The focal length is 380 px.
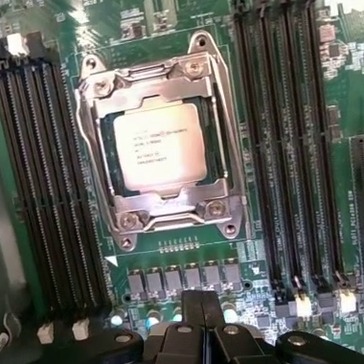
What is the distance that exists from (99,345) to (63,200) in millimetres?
115

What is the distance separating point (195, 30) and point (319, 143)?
0.265ft

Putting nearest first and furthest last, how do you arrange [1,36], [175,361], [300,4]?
1. [175,361]
2. [300,4]
3. [1,36]

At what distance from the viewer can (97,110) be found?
0.190 m

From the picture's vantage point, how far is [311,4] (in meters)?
0.174

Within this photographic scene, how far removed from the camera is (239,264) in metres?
0.198

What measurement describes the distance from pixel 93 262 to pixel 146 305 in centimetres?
3.9

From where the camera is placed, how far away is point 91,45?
191mm

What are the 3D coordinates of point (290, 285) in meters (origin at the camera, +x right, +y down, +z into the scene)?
(0.055, 0.053, 0.190)

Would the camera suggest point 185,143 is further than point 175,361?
Yes

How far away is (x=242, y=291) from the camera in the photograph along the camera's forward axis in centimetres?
20.0

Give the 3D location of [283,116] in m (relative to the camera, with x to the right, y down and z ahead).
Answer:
(0.049, -0.031, 0.184)

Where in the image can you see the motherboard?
[344, 90]

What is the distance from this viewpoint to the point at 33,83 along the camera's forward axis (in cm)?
19.2

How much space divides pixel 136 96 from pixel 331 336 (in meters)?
0.162

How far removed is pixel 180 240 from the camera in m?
0.199

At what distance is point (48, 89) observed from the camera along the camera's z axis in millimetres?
195

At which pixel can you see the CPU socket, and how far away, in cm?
(158, 146), 18.7 cm

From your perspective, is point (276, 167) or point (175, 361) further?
point (276, 167)
